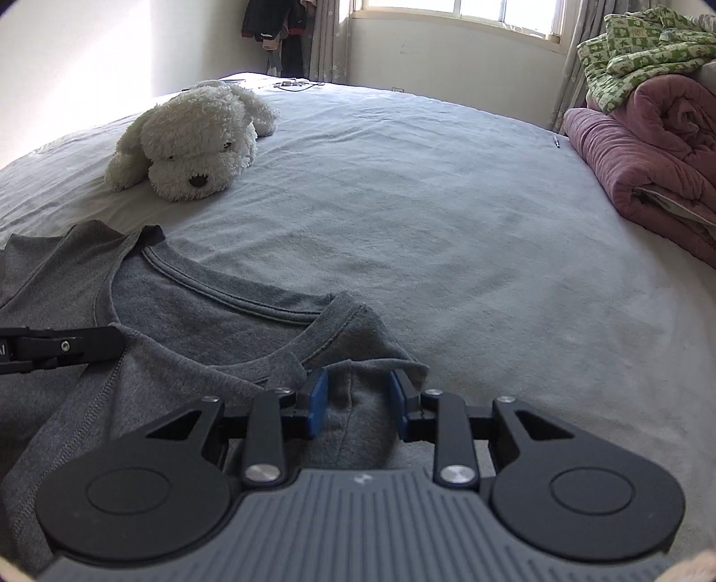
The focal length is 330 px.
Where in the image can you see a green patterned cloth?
(635,49)

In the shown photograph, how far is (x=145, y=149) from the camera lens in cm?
28.4

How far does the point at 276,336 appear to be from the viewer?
185 millimetres

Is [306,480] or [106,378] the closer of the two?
[306,480]

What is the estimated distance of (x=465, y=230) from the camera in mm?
297

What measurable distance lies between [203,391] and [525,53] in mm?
2300

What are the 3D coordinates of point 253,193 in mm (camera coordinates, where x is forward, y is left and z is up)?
(330, 114, 110)

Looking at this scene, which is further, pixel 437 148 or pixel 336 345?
pixel 437 148

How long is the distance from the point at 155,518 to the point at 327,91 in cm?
115.6

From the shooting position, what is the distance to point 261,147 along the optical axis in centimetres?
44.9

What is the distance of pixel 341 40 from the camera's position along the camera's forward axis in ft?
5.828

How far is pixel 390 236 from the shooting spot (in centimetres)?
28.0

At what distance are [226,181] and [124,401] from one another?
0.269 metres

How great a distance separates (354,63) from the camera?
194.6 cm

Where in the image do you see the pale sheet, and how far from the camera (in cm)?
(447, 224), 30.2 cm

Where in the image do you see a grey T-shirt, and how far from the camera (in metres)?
(201, 313), 0.192 metres

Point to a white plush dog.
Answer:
(192, 139)

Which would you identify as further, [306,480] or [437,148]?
[437,148]

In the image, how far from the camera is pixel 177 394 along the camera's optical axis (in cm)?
13.2

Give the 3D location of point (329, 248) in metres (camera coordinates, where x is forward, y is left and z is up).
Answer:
(0.260, 0.024, 0.038)

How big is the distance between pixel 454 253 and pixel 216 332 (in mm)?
192

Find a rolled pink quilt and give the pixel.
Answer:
(649, 147)
